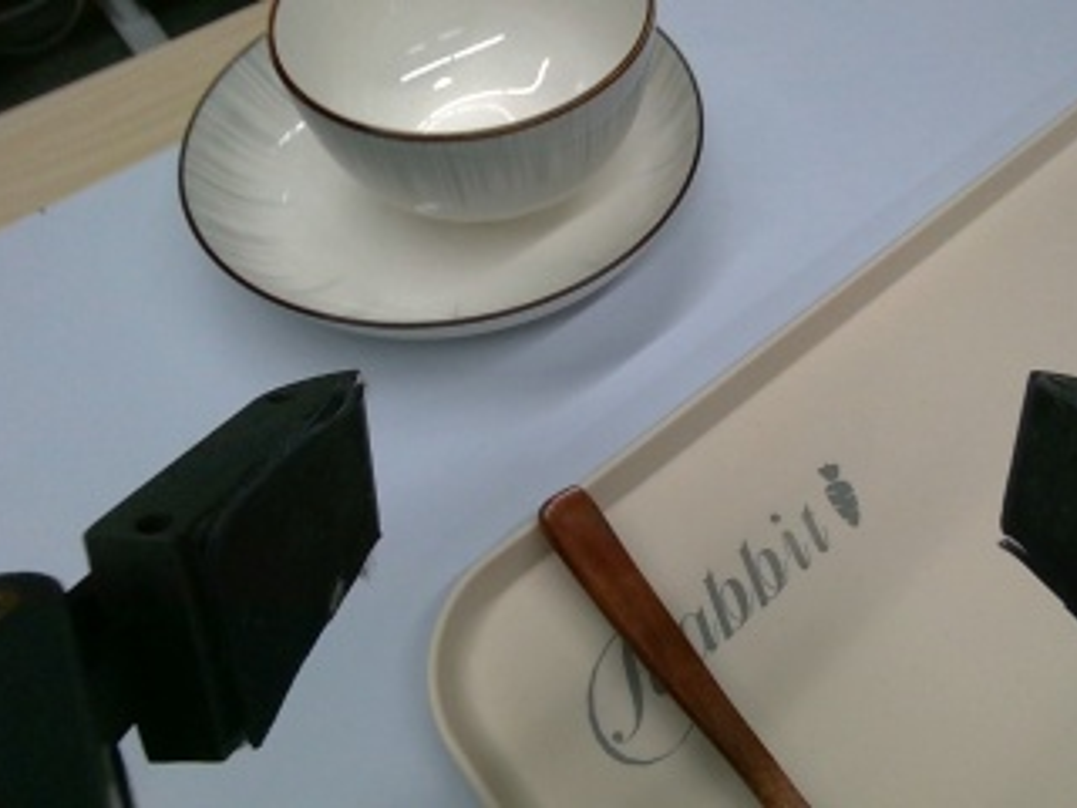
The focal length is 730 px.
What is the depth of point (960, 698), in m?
0.188
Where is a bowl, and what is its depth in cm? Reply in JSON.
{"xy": [469, 95], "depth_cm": 26.2}
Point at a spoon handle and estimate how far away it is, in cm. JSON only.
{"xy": [577, 530], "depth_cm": 20.1}
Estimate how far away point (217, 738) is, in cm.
6.6
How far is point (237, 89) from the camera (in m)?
0.266
